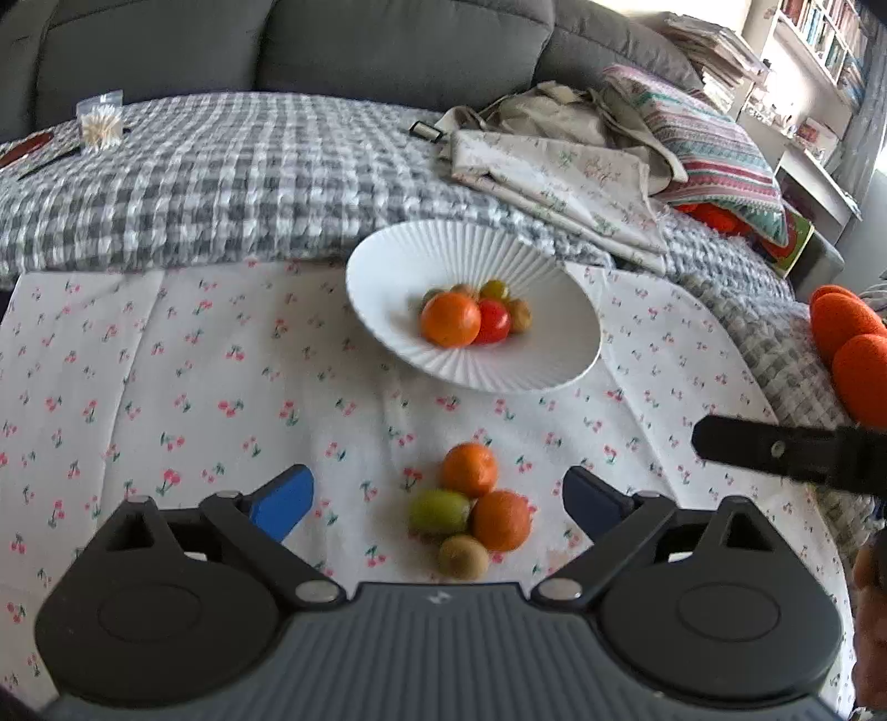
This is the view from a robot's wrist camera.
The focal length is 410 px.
If your eyes travel down the frame, which of the small green oval fruit at pixel (438, 512) or the orange at pixel (450, 316) is the final one they meet? the small green oval fruit
Turned upside down by a half turn, would the image show the striped pillow at pixel (731, 176) in its right half? no
